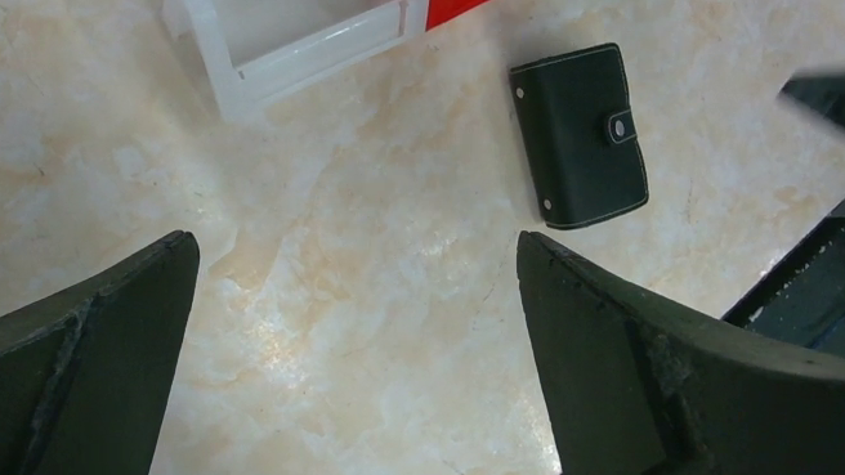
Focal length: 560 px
I'm wondering whether the leather at (572,97) is less wide than 160 mm. yes
How long is the leather at (572,97) at its longest point? Answer in a sentence. I make the leather at (572,97) about 103 mm.
Tell me the distance from the viewpoint to the leather at (572,97). Tell me briefly. 333 mm.
